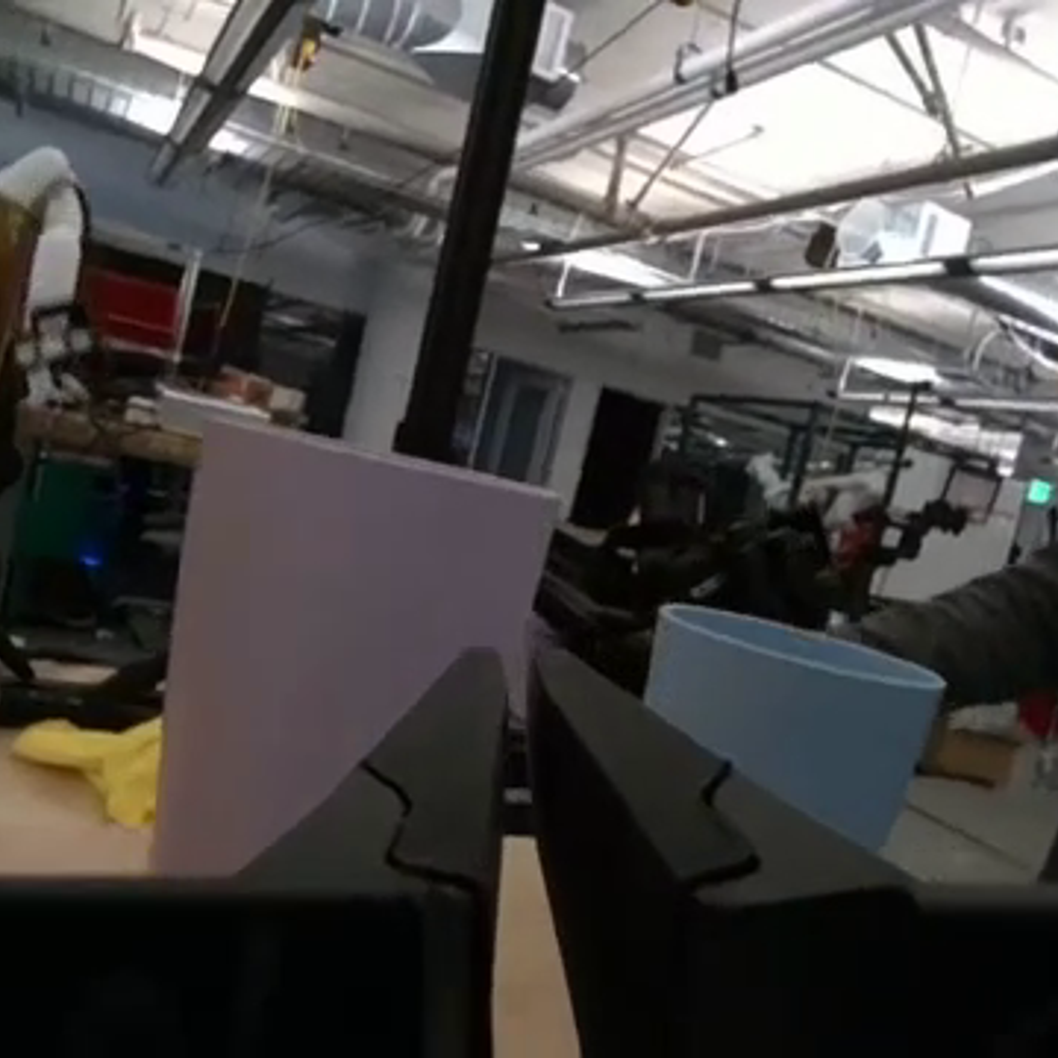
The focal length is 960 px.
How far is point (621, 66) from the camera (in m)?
4.173
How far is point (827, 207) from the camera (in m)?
4.561
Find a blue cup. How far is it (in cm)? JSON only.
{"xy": [800, 703], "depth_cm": 24.5}
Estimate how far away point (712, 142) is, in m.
4.596
